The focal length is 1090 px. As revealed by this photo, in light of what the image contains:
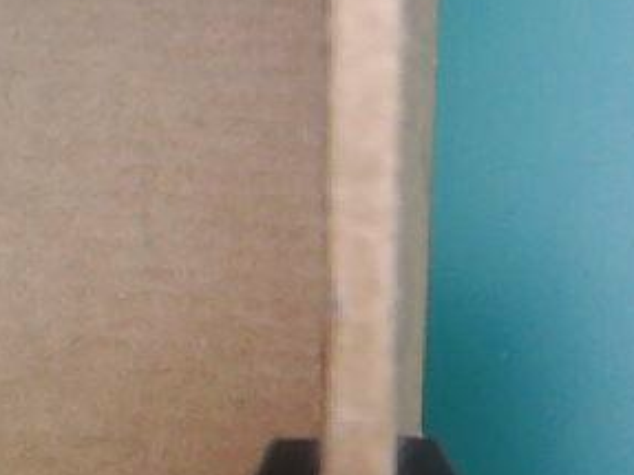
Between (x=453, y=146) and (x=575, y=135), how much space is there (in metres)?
0.040

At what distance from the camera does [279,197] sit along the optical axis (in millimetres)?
172

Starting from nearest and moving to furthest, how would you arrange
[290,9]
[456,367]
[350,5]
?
[350,5] < [290,9] < [456,367]

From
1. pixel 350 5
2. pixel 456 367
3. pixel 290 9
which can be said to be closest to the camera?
pixel 350 5

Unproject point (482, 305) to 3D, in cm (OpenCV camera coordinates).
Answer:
(5.4, 2.2, 35.2)

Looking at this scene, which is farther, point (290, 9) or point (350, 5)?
point (290, 9)

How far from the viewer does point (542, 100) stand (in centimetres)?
36.4

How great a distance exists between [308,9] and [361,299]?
0.097 m

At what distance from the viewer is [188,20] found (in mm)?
170

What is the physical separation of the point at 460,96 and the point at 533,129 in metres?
0.028

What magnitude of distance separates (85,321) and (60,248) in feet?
0.041

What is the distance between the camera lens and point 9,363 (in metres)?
0.180

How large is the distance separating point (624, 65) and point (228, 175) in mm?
226

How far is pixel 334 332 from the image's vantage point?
0.081 m

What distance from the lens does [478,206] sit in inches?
14.21

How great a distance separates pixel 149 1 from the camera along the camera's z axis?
17.1 cm

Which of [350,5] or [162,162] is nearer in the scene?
[350,5]

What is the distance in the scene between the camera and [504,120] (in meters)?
0.366

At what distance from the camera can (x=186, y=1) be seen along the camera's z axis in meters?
0.170

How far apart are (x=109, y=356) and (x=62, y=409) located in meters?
0.012

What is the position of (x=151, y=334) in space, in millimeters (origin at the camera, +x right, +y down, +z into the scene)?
(-27, 16, 176)

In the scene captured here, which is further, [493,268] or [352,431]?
[493,268]

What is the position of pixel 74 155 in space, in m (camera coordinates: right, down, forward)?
(-0.039, -0.013, 0.175)
